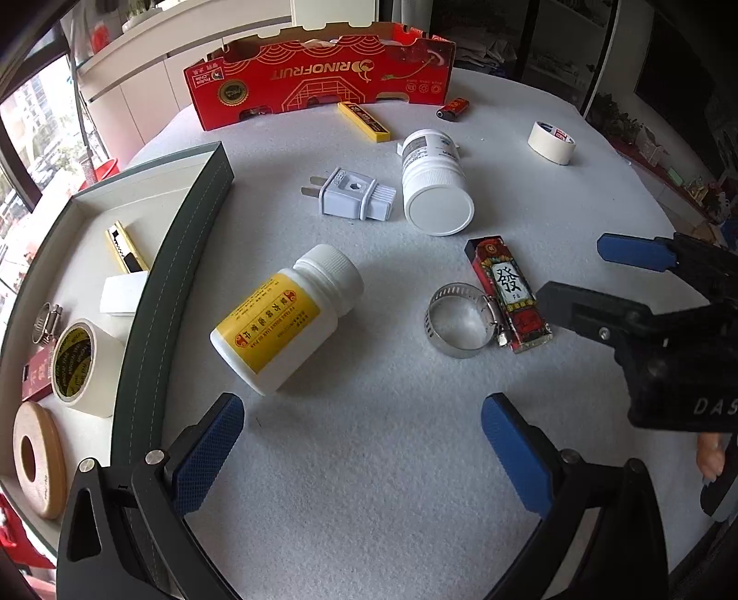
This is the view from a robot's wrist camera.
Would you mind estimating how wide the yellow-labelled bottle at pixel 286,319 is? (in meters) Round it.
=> 0.03 meters
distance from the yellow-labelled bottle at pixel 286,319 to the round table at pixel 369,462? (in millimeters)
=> 67 millimeters
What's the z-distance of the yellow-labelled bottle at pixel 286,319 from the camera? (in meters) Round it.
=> 0.10 meters
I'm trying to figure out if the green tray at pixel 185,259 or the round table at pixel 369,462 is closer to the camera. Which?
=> the round table
